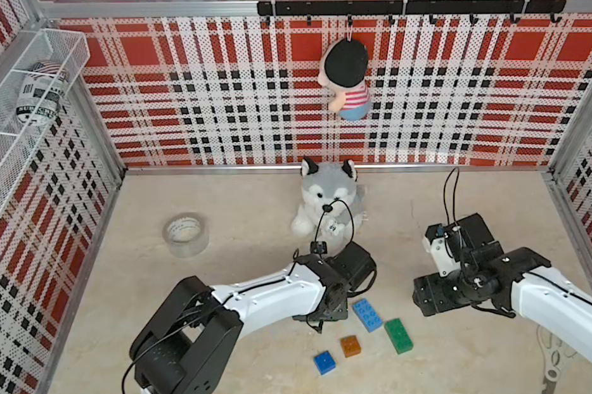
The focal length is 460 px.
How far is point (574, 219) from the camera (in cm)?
119.0
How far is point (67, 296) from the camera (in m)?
1.05
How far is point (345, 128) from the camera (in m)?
1.21
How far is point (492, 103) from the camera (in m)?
1.14
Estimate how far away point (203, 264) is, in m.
1.07
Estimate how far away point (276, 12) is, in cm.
90.2
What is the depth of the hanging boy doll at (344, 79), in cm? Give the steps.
Opposite edges: (344, 38), (344, 120)
True span ≈ 16.9 cm
Span in pixels = 120 - 38 = 82 px
Distance = focal length * true span / span in pixels = 460 * 16.9 / 82 = 94.8 cm
